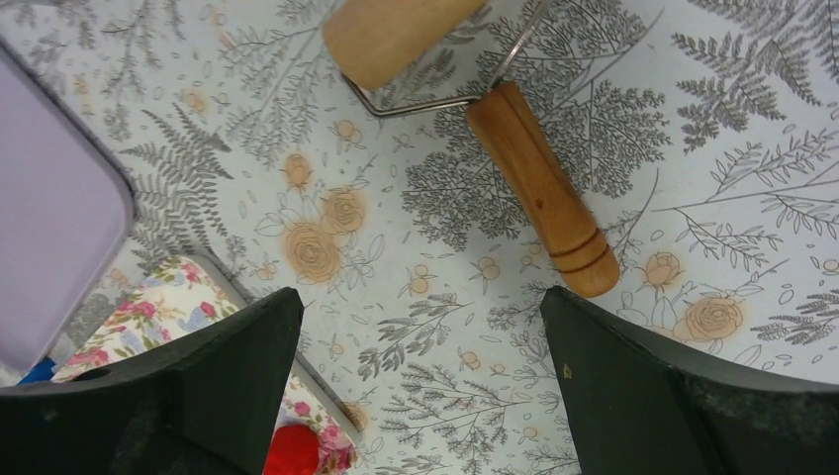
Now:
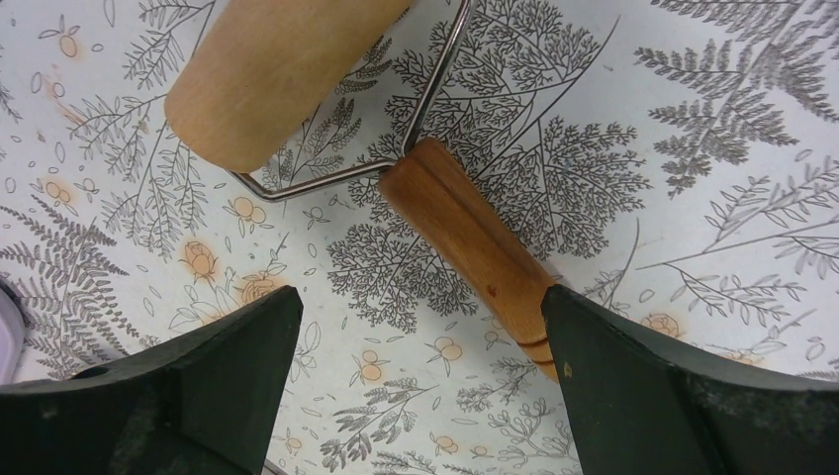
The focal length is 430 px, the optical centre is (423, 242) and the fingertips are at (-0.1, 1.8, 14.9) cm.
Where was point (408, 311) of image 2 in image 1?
[462, 231]
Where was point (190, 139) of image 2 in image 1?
[339, 55]
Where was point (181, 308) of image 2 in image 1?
[270, 212]
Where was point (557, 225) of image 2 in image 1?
[594, 167]
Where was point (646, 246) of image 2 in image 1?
[661, 193]
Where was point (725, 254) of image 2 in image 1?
[723, 205]
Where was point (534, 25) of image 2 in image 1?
[600, 8]
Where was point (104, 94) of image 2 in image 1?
[256, 26]
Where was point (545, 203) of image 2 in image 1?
[587, 148]
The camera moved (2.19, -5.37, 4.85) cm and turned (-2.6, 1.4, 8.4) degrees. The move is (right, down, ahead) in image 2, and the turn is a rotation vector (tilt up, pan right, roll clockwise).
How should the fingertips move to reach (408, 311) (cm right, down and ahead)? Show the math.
In image 1: (462, 231)
Lens distortion: small
Corrected for the turn = (462, 231) rotated by (2.6, -1.4, -8.4) degrees = (448, 207)
Parallax in y = 207 - 311 = -104 px
Pixels from centre = 207 - 242 = -35 px
Depth = (focal length · move down - pixels from centre · move ahead) / parallax = (430 · (-5.37) - (-35) · 4.85) / (-104) = (-2309.1 - (-169.75)) / (-104) = -2139.35 / (-104) = 20.6 cm
Right of the camera = (x - centre x) · depth / focal length = (408 - 423) · 20.6 / 430 = -0.7 cm
Down from the camera = (y - centre y) · depth / focal length = (311 - 242) · 20.6 / 430 = 3.3 cm
From the fingertips = (right, down, depth) - fingertips = (-0.7, 3.3, 20.6) - (-0.1, 1.8, 14.9) = (-0.6, 1.5, 5.7) cm
Between the fingers? no
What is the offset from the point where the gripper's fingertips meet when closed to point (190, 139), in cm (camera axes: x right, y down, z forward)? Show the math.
In image 1: (339, 55)
Lens distortion: small
Corrected for the turn = (339, 55) rotated by (2.6, -1.4, -8.4) degrees = (298, 46)
Parallax in x = 298 - 190 = 108 px
Pixels from centre = 298 - 423 = -125 px
Depth = (focal length · move right - pixels from centre · move ahead) / parallax = (430 · 2.19 - (-125) · 4.85) / 108 = (941.7 - (-606.25)) / 108 = 1547.95 / 108 = 14.3 cm
Right of the camera = (x - centre x) · depth / focal length = (190 - 423) · 14.3 / 430 = -7.7 cm
Down from the camera = (y - centre y) · depth / focal length = (139 - 242) · 14.3 / 430 = -3.4 cm
From the fingertips = (right, down, depth) - fingertips = (-7.7, -3.4, 14.3) - (-0.1, 1.8, 14.9) = (-7.6, -5.2, -0.6) cm
Between the fingers? no
